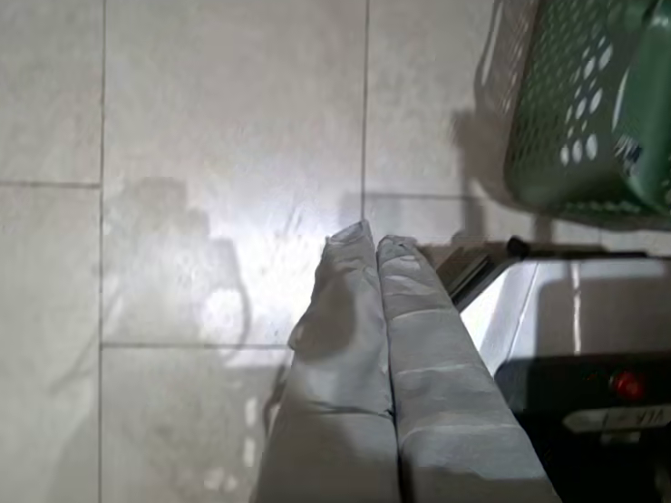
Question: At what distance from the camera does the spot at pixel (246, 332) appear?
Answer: about 787 millimeters

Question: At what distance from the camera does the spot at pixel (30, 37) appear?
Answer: about 759 millimeters

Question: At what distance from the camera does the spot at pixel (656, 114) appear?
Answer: about 834 millimeters

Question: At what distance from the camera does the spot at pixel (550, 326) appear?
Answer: about 555 millimeters

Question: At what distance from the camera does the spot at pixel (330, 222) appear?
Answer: about 804 millimeters

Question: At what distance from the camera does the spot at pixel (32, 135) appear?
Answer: about 761 millimeters

